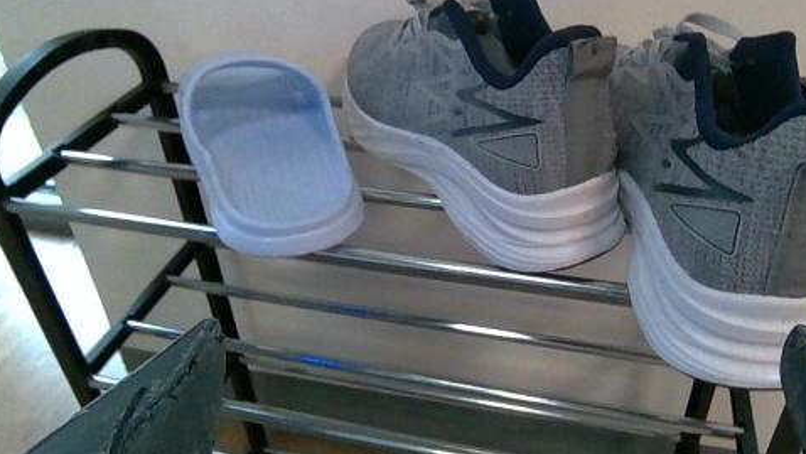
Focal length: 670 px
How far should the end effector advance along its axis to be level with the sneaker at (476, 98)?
That'd be 22.5 centimeters.
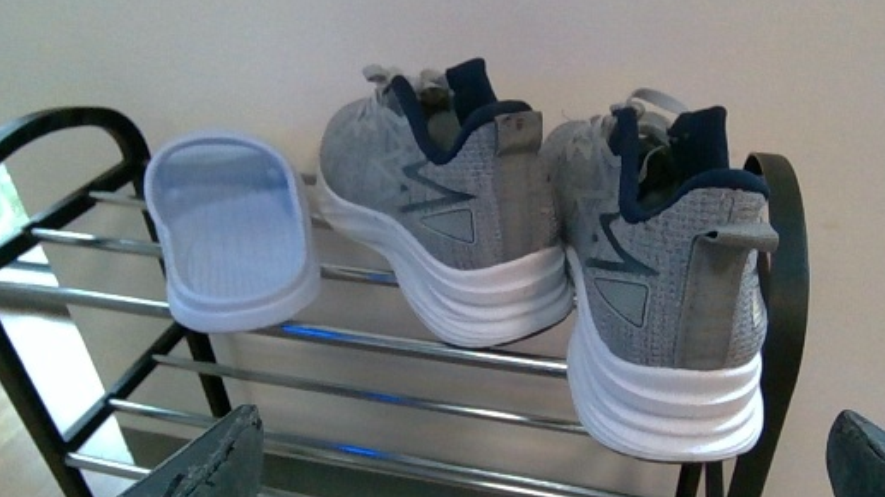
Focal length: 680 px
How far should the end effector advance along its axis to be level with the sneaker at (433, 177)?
That'd be 22.4 centimeters.
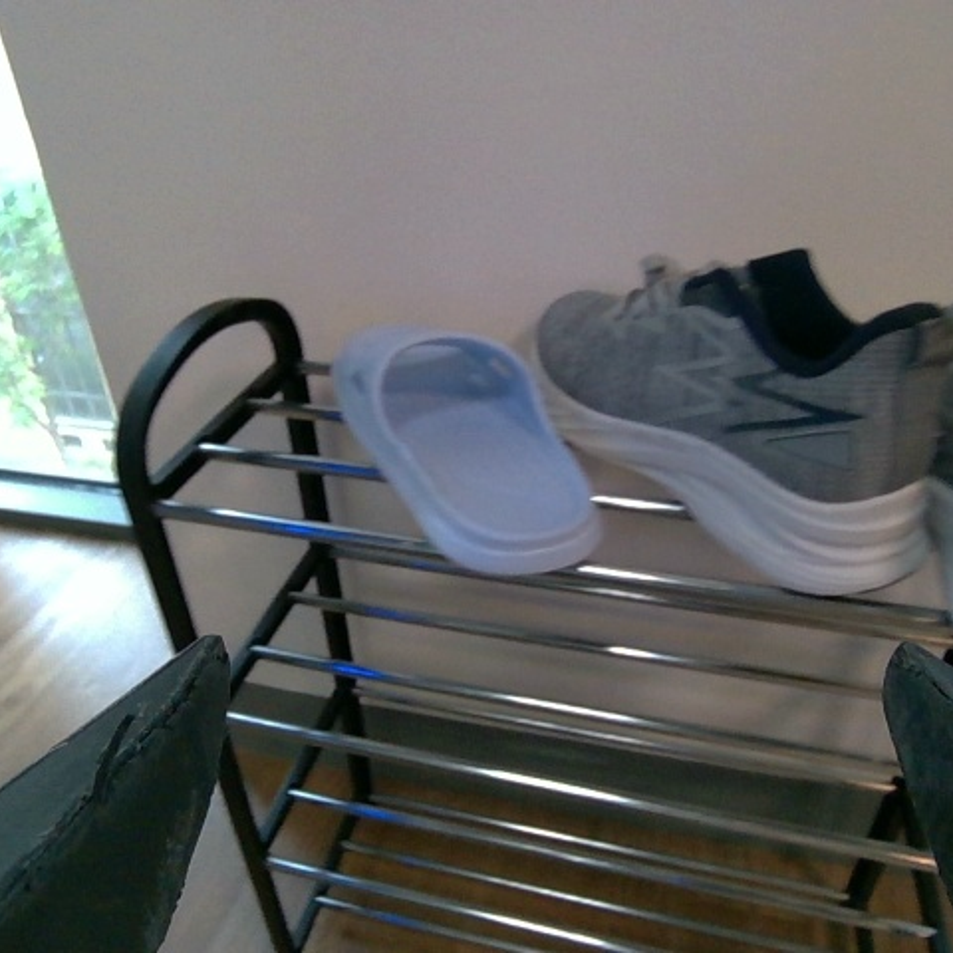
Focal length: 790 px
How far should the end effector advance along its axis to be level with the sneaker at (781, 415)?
That'd be 21.7 centimeters.
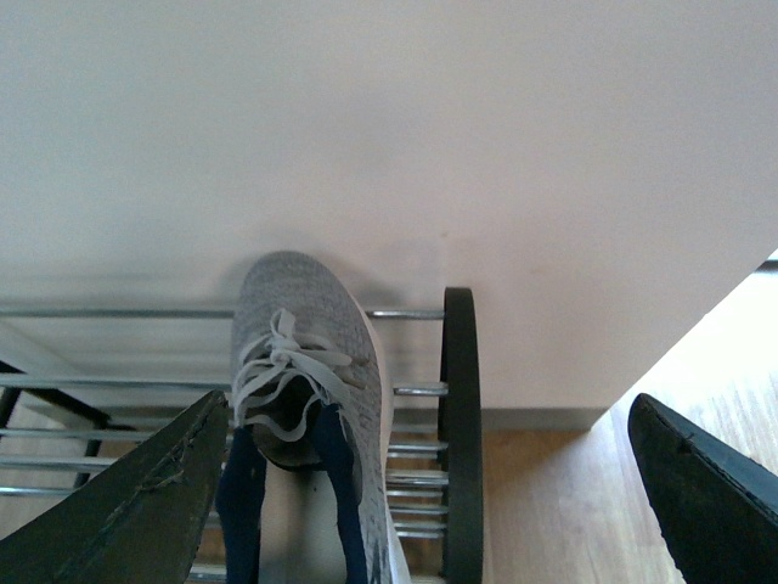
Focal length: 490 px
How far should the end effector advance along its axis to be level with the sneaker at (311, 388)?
That'd be 10.5 centimeters.
